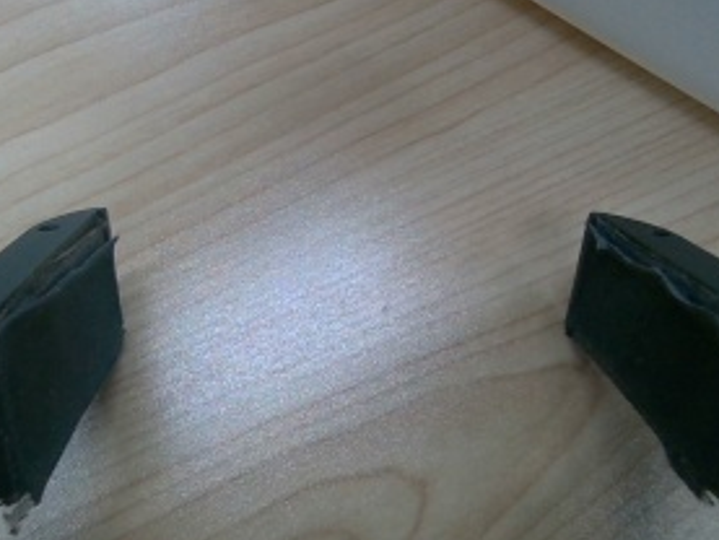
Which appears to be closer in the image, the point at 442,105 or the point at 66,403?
the point at 66,403

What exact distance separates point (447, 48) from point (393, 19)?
1.6 centimetres

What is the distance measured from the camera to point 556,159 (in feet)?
0.444

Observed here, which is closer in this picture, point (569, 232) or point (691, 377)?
point (691, 377)

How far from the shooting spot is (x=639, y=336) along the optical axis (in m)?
0.088

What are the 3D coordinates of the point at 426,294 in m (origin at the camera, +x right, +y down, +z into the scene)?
(0.014, 0.005, 0.118)

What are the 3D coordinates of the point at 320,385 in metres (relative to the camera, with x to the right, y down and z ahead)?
(-0.008, 0.022, 0.108)

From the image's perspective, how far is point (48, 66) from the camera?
0.131 meters

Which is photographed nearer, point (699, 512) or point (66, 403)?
point (66, 403)

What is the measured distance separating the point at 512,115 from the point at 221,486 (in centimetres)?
10.6

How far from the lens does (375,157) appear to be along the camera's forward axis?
13.0 cm

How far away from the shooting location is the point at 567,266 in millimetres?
125

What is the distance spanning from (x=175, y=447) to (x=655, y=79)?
144 mm

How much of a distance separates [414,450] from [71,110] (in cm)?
10.8

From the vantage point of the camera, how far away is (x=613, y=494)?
10.7 centimetres

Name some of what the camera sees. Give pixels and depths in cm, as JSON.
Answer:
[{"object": "box wall", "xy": [694, 24], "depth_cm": 13.4}]

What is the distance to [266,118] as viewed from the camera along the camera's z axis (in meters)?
0.132

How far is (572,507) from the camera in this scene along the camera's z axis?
0.105m
